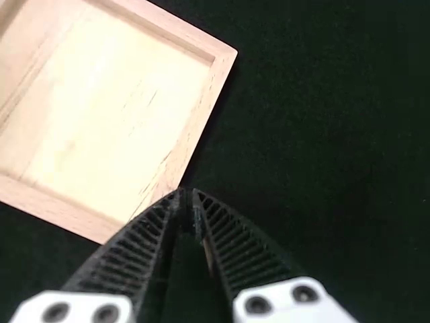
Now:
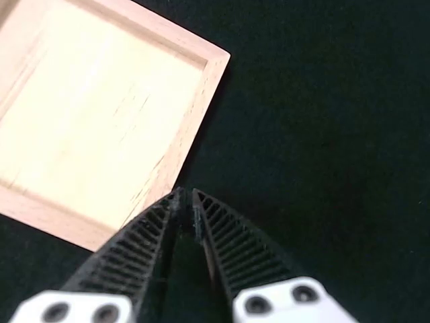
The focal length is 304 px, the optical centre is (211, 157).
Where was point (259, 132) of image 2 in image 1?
[265, 128]
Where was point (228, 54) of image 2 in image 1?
[235, 51]
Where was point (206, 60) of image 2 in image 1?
[214, 57]
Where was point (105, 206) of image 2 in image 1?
[113, 200]
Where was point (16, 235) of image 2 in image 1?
[25, 227]
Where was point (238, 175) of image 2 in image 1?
[244, 171]
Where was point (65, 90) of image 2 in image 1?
[74, 85]
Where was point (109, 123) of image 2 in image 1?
[117, 118]
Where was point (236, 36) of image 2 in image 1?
[243, 33]
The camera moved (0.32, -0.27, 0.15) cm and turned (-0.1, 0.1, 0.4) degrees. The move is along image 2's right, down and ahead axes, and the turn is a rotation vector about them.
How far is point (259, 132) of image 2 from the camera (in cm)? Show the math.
Match in image 1: (265, 128)
Lens distortion: small
With the camera's turn undone = (265, 128) rotated by (0.1, -0.1, -0.4) degrees = (264, 127)
Shift in x = 264 - 259 = 5 px, too small to triangulate
Depth ~ 17.2 cm
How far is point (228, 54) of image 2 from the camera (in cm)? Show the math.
Match in image 1: (235, 51)
Lens distortion: small
With the camera's turn undone = (235, 51) rotated by (0.1, -0.1, -0.4) degrees = (234, 50)
Shift in x = 234 - 228 = 6 px, too small to triangulate
Depth ~ 16.9 cm
